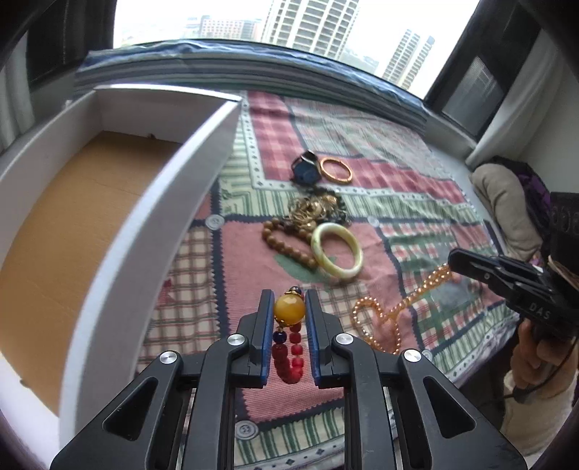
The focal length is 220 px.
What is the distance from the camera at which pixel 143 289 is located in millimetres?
157

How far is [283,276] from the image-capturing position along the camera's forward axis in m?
0.25

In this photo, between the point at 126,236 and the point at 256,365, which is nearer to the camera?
the point at 256,365

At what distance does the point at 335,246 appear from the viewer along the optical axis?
0.30 m

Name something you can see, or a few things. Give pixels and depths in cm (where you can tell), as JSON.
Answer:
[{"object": "red bead bracelet", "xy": [290, 347]}, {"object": "patchwork cloth", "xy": [362, 145], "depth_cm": 47.9}, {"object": "jade bangle", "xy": [337, 250]}, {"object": "brown bead bracelet", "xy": [284, 247]}, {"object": "open white box", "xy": [174, 203], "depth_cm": 18.4}, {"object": "gold bangle", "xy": [336, 171]}]

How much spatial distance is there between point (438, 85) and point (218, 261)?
1.10m

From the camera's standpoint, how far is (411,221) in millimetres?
379

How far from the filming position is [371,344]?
22.4cm

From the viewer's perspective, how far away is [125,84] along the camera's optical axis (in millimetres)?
235

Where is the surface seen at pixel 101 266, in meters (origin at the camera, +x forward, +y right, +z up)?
(0.108, -0.122, -0.018)

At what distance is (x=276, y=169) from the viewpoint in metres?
0.35

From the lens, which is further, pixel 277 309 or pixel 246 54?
pixel 246 54

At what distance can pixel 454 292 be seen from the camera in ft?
1.01

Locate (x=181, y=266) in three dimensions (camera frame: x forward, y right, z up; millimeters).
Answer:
(221, -115, -29)

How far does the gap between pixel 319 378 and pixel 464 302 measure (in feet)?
1.32

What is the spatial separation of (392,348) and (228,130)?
13.91 inches

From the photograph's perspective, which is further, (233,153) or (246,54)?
(246,54)

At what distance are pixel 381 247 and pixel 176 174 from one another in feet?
0.94
